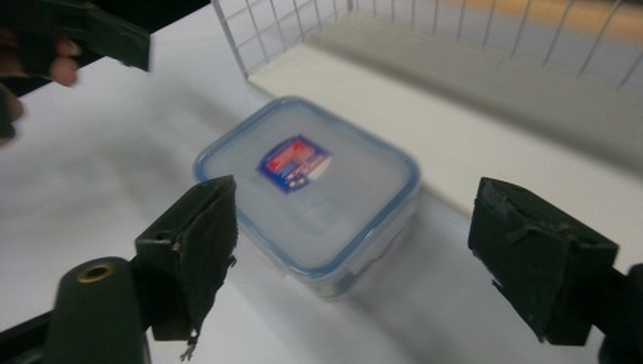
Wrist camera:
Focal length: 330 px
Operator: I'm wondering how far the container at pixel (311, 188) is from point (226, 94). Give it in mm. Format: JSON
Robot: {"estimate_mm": 208}
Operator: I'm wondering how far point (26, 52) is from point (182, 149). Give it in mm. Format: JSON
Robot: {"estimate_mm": 121}
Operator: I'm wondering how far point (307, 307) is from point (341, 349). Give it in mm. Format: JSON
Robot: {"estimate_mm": 30}
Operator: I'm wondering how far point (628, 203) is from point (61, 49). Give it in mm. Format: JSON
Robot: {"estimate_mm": 348}
